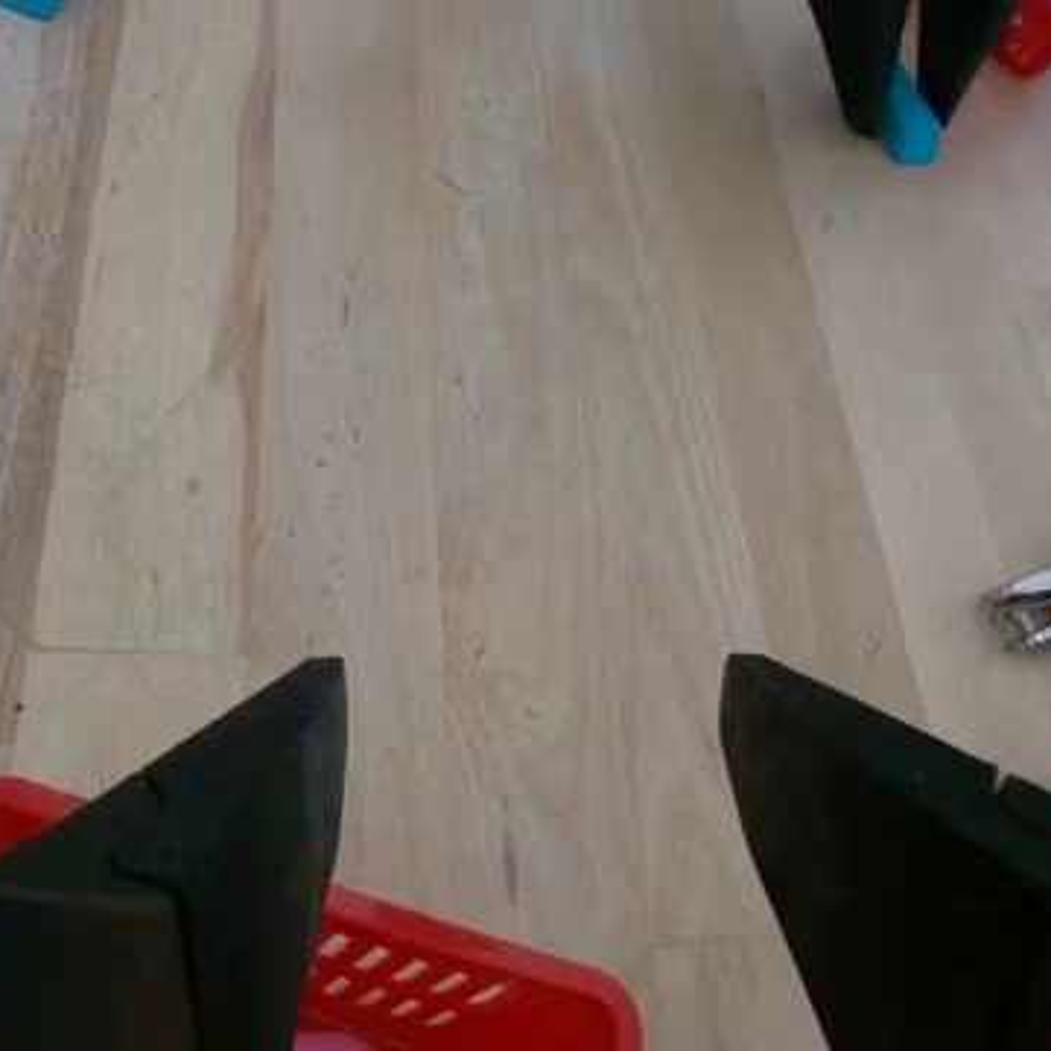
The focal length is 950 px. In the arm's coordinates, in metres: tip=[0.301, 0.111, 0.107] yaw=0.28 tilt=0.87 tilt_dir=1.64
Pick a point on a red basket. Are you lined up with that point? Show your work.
Red basket: at (421, 982)
Going straight down, the gripper lands at: (366, 849)
Offset right in the picture ≈ 0.004 m
Offset up in the picture ≈ -0.027 m
Picture right, in the arm's axes = (cos(yaw), sin(yaw)) = (cos(0.28), sin(0.28)) = (0.961, 0.276)
Picture up, in the arm's axes = (-sin(yaw), cos(yaw)) = (-0.276, 0.961)
Move = offset right * picture right + offset up * picture up = 0.004 * (0.961, 0.276) + (-0.027) * (-0.276, 0.961) = (0.011, -0.025) m
Goal = tip + move = (0.301, 0.111) + (0.011, -0.025) = (0.312, 0.086) m
Distance to move = sqrt(0.011^2 + (-0.025)^2) = 0.027 m
Lined up (within 0.02 m)? 0.027 >= 0.02, so no
